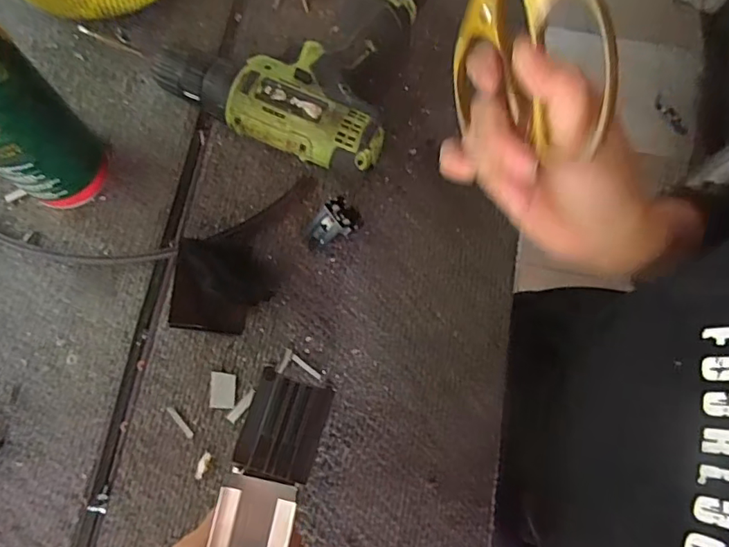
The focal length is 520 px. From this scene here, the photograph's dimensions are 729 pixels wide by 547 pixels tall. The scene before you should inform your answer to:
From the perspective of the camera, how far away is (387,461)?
361mm

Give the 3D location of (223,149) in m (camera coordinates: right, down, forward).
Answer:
(-0.113, -0.099, 0.413)

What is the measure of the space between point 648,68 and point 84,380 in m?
1.680

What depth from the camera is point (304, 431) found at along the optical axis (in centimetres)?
23.9

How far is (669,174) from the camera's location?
1484mm

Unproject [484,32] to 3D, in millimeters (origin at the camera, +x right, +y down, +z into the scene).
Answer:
(59, -119, 260)

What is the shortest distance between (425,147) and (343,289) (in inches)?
5.38

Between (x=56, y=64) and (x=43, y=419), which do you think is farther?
(x=56, y=64)

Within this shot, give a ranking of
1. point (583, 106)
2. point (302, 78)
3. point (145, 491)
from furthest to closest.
1. point (302, 78)
2. point (145, 491)
3. point (583, 106)

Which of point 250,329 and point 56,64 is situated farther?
point 56,64

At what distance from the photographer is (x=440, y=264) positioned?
40.2 cm

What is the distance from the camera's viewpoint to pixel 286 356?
0.373 metres

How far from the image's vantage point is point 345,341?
379 mm

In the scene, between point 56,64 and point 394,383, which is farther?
point 56,64

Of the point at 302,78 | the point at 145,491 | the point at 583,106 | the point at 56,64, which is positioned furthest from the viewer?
the point at 56,64

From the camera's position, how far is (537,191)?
0.252 meters

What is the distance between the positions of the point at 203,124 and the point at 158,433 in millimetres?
241

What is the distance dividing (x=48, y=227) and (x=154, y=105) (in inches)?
4.99

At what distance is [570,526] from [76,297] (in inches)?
13.72

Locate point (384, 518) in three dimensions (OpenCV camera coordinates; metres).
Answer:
(0.013, 0.162, 0.351)

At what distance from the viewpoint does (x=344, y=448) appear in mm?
361

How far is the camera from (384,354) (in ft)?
1.245

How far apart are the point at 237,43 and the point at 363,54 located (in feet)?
0.393
